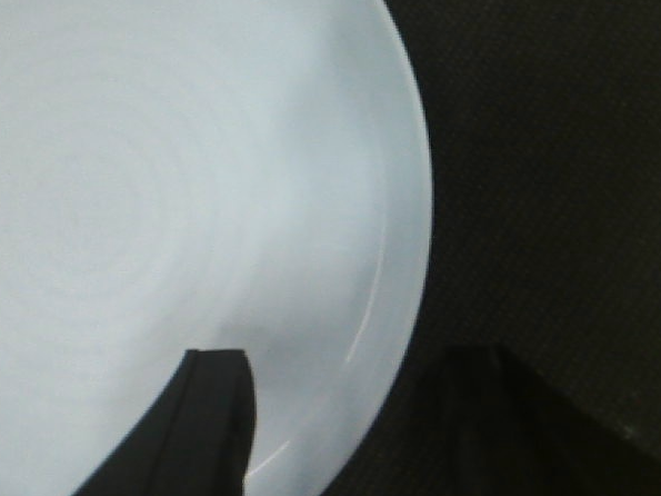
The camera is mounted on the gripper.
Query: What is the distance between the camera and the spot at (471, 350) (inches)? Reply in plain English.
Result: Measured from the camera, the spot at (471, 350) is 4.4 inches away.
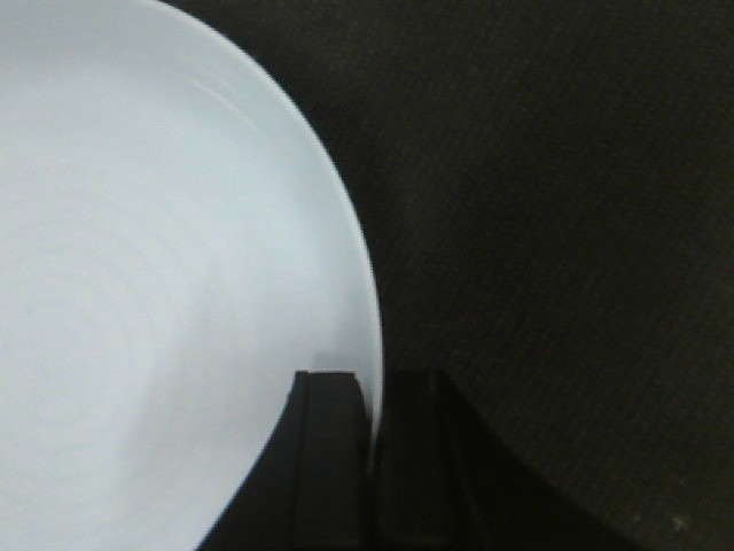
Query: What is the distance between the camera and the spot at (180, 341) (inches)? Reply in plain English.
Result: Measured from the camera, the spot at (180, 341) is 5.9 inches away.
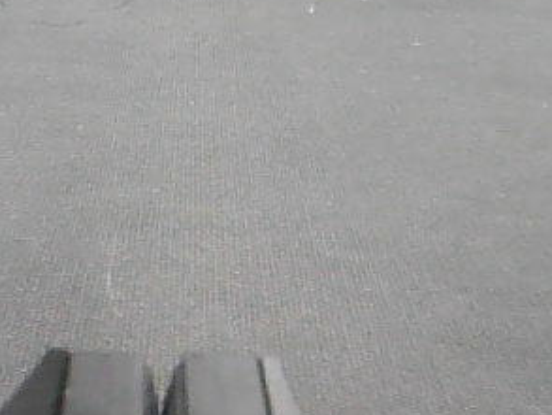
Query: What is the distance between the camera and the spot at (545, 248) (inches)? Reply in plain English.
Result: Measured from the camera, the spot at (545, 248) is 17.5 inches away.
